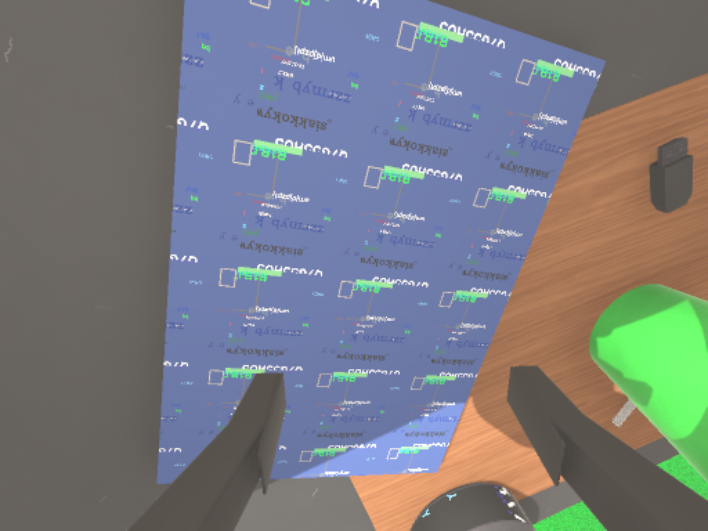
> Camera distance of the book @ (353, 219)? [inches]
Approximately 6.7 inches.
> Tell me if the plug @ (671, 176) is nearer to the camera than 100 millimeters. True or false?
False.
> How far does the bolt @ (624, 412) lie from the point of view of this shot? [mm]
Approximately 277 millimeters.
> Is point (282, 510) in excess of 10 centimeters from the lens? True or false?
True.
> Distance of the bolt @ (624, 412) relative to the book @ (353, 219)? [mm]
Approximately 247 millimeters.
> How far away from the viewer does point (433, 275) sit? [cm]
Approximately 19.0 centimeters.
